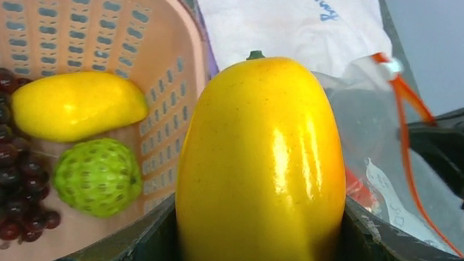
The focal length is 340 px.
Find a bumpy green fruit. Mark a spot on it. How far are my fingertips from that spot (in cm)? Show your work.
Where the fingertips would meet: at (258, 196), depth ≈ 14.9 cm
Bumpy green fruit: at (98, 174), depth ≈ 28.5 cm
Forward = object depth - fingertip depth = 28.5 - 14.9 = 13.6 cm
Right of the fingertips ≈ -14.0 cm
Down from the fingertips ≈ -0.1 cm
Straight-line distance = sqrt(forward^2 + right^2 + down^2) = sqrt(13.6^2 + (-14.0)^2 + (-0.1)^2) = 19.5 cm
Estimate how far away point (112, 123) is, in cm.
33.2
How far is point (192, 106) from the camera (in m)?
0.265
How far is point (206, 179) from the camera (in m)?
0.094
